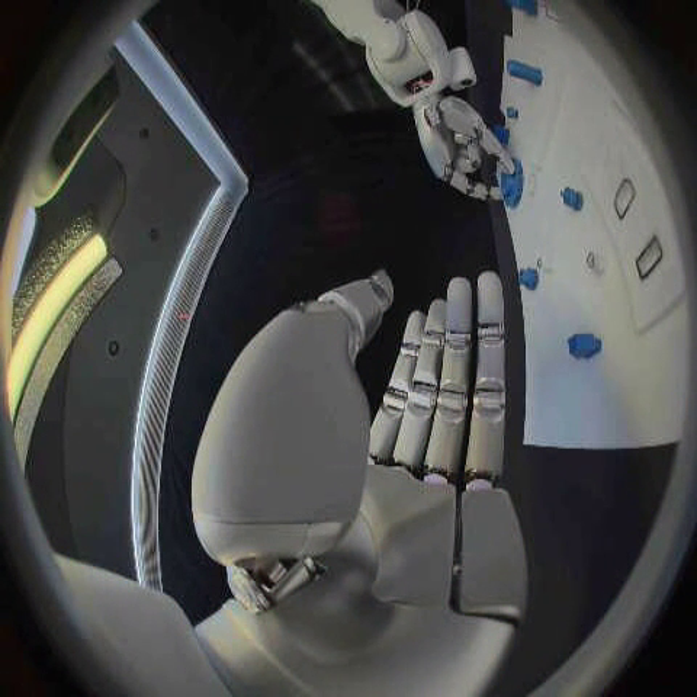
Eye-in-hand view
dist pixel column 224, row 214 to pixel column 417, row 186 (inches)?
53.6 in
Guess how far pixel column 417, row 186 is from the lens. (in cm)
68.7 cm
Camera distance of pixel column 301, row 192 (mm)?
951 mm
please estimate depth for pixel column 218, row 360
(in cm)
83.4 cm
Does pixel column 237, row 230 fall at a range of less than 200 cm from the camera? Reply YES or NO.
YES
